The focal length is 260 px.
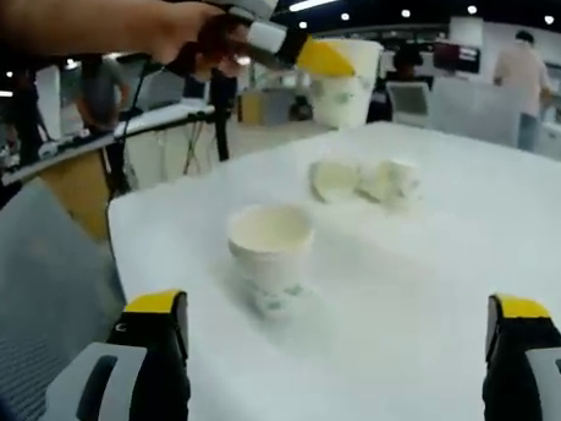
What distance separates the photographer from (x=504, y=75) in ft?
4.455

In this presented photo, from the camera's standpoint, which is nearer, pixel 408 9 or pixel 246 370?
pixel 246 370

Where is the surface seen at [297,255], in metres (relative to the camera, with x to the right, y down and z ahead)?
(0.012, 0.033, 0.190)

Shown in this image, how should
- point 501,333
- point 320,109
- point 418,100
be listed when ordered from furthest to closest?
point 418,100, point 320,109, point 501,333

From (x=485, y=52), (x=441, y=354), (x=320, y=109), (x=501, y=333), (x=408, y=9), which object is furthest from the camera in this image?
(x=408, y=9)

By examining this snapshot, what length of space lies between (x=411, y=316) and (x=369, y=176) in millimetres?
263

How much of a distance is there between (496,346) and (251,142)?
429.0 cm

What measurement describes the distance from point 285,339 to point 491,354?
0.605 ft

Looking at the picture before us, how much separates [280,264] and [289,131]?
15.632 feet

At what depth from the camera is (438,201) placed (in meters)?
0.410

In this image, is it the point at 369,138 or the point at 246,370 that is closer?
the point at 246,370

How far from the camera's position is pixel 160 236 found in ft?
1.264

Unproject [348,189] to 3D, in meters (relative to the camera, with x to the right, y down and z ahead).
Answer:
(0.121, -0.038, 0.447)

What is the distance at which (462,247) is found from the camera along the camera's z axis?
286 millimetres

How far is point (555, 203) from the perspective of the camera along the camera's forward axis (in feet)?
1.052

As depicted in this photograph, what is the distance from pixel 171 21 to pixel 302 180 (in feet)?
1.343

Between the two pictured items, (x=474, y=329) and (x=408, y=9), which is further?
(x=408, y=9)

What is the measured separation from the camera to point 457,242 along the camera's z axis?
0.298m

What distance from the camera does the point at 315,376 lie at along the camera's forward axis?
0.179 metres

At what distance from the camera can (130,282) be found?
292 millimetres

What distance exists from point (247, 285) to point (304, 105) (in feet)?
19.502

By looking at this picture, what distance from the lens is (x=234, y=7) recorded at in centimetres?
18.8

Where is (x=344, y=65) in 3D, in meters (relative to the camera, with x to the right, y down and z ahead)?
(0.049, -0.120, 0.187)
